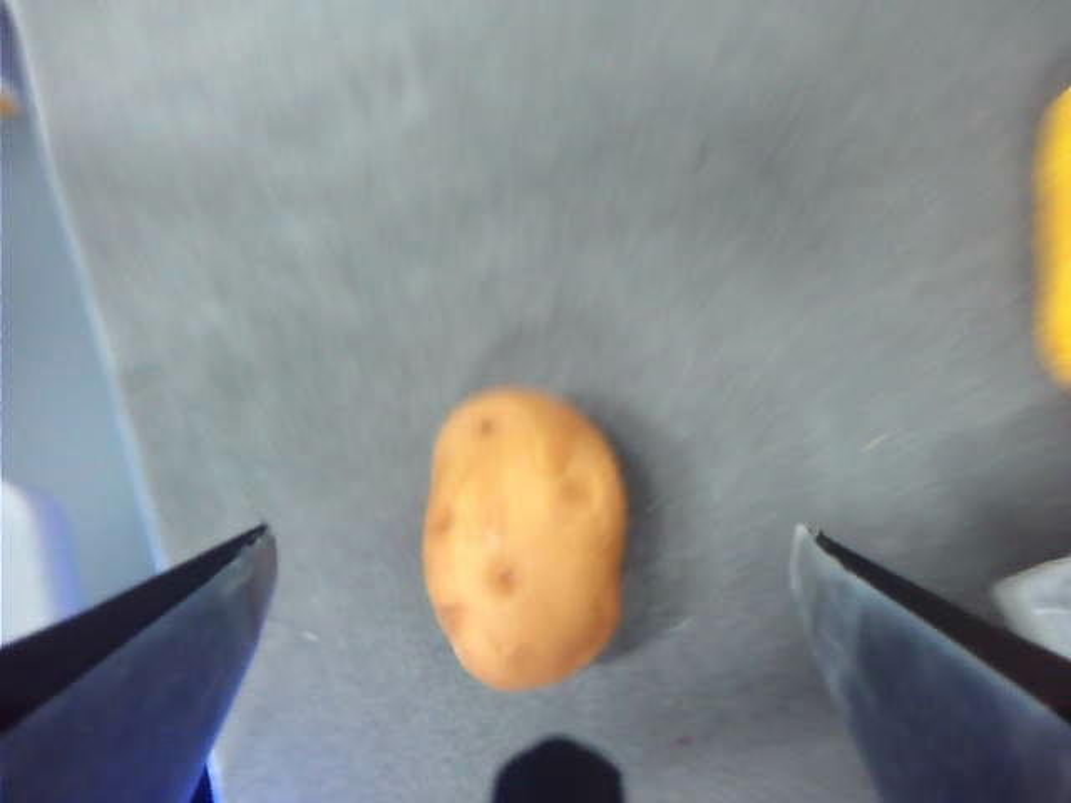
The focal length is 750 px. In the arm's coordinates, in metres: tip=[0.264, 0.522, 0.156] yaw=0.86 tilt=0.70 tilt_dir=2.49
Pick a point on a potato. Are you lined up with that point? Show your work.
Potato: at (524, 534)
Spot straight below the gripper: (559, 585)
Error right in the picture ≈ -0.010 m
Error up in the picture ≈ 0.014 m
Picture right, in the arm's axes = (cos(yaw), sin(yaw)) = (cos(0.86), sin(0.86)) = (0.652, 0.758)
Picture up, in the arm's axes = (-sin(yaw), cos(yaw)) = (-0.758, 0.652)
Move = error right × picture right + error up × picture up = -0.010 × (0.652, 0.758) + 0.014 × (-0.758, 0.652) = (-0.017, 0.002) m
Goal = tip + move = (0.264, 0.522) + (-0.017, 0.002) = (0.247, 0.524) m
Length of the move = √((-0.017)² + 0.002²) = 0.017 m
Lined up (within 0.02 m)? 0.017 < 0.02, so yes
